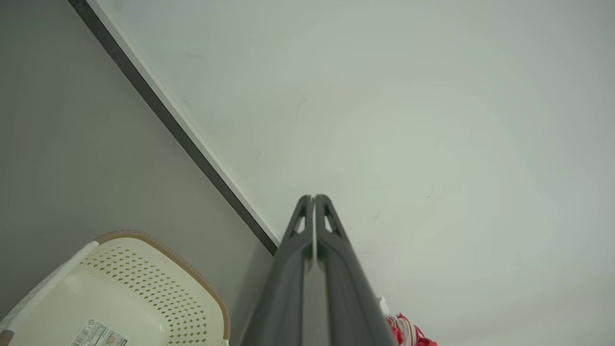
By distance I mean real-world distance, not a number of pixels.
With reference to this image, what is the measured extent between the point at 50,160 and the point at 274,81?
0.466 meters

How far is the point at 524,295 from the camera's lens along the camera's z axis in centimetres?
90.9

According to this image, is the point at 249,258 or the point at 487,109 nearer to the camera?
the point at 487,109

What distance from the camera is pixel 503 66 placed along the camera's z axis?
0.492 m

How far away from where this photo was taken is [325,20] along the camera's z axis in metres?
0.492

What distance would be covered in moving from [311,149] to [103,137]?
19.13 inches

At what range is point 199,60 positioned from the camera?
1.850 ft

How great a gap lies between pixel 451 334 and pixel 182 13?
1.645m

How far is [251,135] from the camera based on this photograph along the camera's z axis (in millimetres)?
661

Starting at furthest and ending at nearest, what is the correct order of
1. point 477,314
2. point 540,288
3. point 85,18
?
point 477,314, point 540,288, point 85,18

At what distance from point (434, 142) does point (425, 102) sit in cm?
11.5

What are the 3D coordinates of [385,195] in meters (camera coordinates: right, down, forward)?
(0.243, 0.042, 0.722)

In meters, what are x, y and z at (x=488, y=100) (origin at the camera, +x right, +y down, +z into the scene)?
(0.428, -0.192, 0.534)

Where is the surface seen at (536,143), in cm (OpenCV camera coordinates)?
(58.5, -9.8, 57.1)

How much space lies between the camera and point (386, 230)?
800 millimetres

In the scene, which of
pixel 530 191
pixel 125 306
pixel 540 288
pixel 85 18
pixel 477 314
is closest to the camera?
pixel 125 306

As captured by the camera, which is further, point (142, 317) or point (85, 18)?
point (85, 18)

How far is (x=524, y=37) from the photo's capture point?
456mm

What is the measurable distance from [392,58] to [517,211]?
23.84 inches

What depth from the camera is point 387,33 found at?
492 mm

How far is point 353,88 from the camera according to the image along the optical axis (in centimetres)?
56.1

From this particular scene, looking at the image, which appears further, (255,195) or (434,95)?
(255,195)

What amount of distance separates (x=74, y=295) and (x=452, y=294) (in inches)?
46.72
